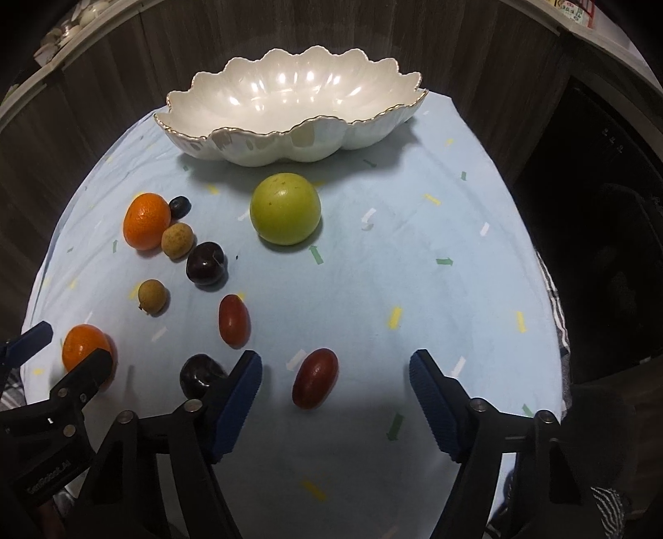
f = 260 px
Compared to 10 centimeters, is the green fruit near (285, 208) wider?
No
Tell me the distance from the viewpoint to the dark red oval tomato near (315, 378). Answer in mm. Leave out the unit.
121
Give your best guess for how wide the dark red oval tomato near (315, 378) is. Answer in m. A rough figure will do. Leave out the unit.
0.02
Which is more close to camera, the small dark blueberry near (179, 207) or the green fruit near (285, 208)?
green fruit
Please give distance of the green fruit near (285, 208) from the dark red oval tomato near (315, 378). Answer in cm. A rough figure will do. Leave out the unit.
10
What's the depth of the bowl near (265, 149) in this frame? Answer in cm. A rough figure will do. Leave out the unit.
16
